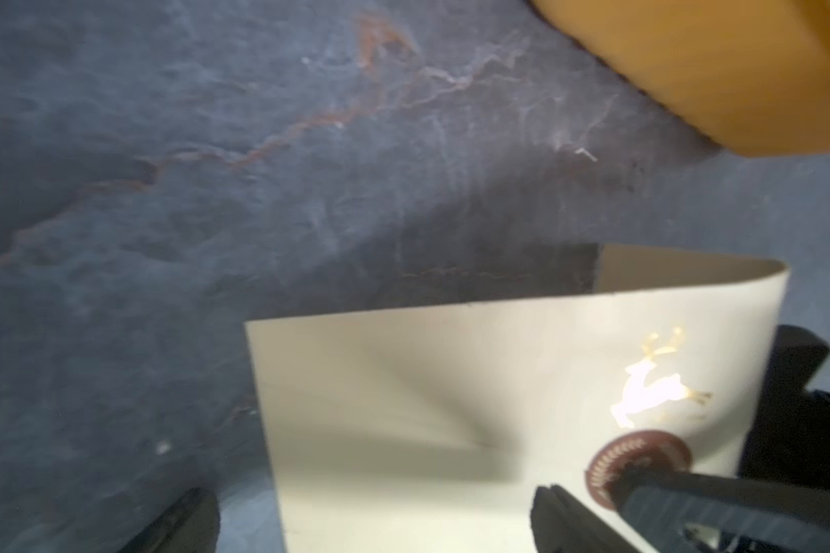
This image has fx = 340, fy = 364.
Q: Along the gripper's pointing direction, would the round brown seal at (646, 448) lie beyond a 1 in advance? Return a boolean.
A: false
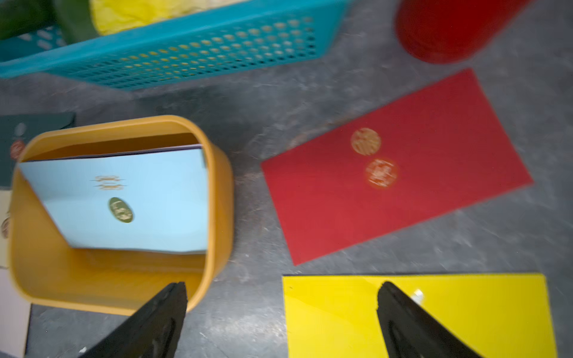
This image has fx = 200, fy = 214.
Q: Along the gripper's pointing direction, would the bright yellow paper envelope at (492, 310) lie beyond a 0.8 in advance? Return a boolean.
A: true
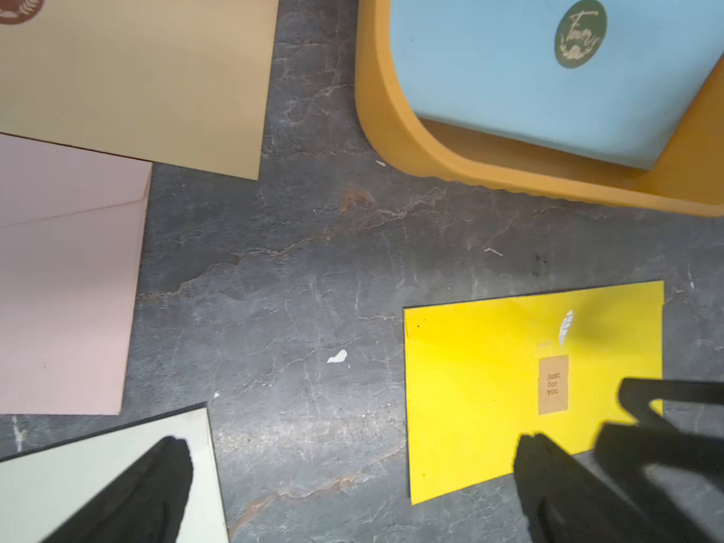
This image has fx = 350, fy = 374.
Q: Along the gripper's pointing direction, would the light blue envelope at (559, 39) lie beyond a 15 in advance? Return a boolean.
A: false
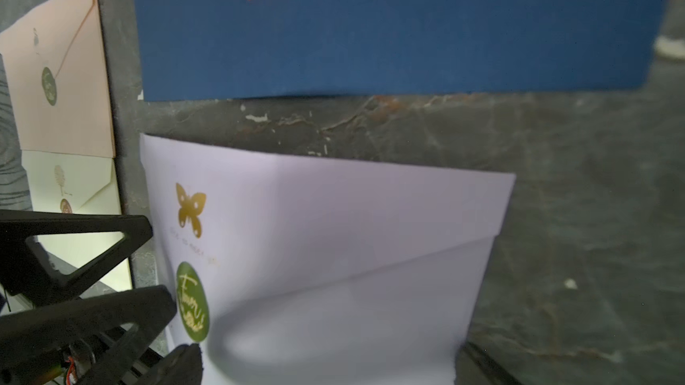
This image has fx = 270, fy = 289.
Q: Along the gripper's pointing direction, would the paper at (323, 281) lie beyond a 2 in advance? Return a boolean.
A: false
